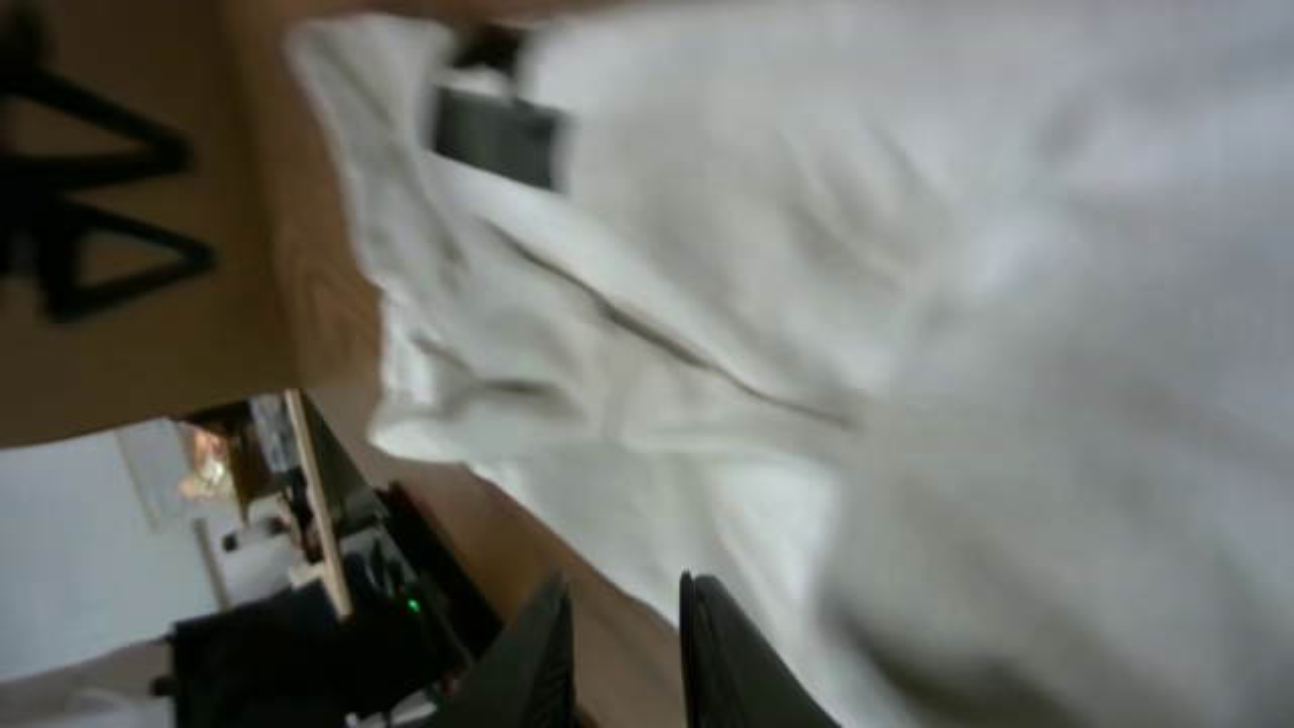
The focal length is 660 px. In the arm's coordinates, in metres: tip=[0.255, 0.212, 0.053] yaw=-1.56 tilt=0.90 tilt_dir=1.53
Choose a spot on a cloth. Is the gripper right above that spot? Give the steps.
Cloth: at (856, 360)
Where the gripper would land: (913, 449)
Gap right in the picture ≈ -0.008 m
Gap up in the picture ≈ 0.020 m
Picture right, in the arm's axes = (cos(yaw), sin(yaw)) = (cos(-1.56), sin(-1.56)) = (0.011, -1.000)
Picture up, in the arm's axes = (-sin(yaw), cos(yaw)) = (1.000, 0.011)
Move = gap right × picture right + gap up × picture up = -0.008 × (0.011, -1.000) + 0.020 × (1.000, 0.011) = (0.020, 0.008) m
Goal = tip + move = (0.255, 0.212) + (0.020, 0.008) = (0.275, 0.220) m
Length of the move = √(0.020² + 0.008²) = 0.022 m
Lined up (within 0.02 m)? 0.022 ≥ 0.02, so no
